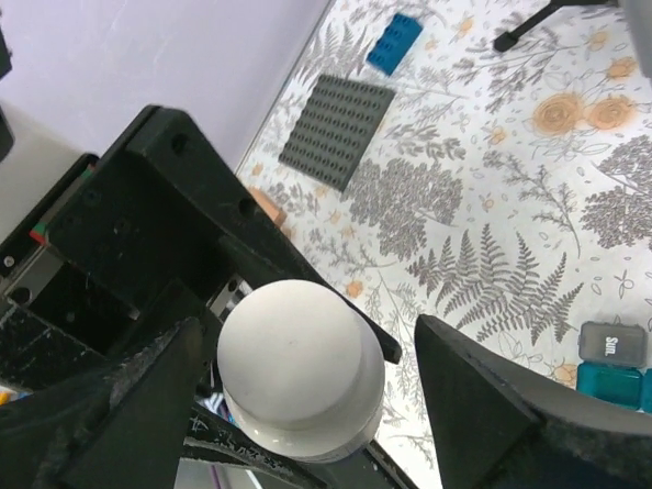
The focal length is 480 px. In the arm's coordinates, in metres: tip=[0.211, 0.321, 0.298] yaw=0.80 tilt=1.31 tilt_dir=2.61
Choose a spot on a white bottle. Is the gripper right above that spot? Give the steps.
White bottle: at (300, 354)
Spot straight below the gripper: (307, 327)
Gap right in the picture ≈ 0.017 m
Gap up in the picture ≈ -0.013 m
Picture right, in the arm's axes = (cos(yaw), sin(yaw)) = (cos(0.80), sin(0.80)) = (0.697, 0.717)
Picture up, in the arm's axes = (-sin(yaw), cos(yaw)) = (-0.717, 0.697)
Move = gap right × picture right + gap up × picture up = 0.017 × (0.697, 0.717) + (-0.013) × (-0.717, 0.697) = (0.021, 0.003) m
New position = tip + move = (0.211, 0.321) + (0.021, 0.003) = (0.232, 0.324) m
Distance to move = √(0.021² + 0.003²) = 0.021 m
Lined up (within 0.02 m)? 0.021 ≥ 0.02, so no
